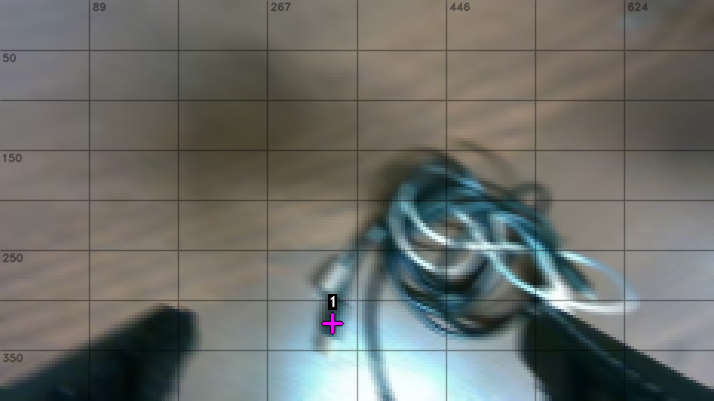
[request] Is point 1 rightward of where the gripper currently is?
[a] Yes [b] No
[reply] b
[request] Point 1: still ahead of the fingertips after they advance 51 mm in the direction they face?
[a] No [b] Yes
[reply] b
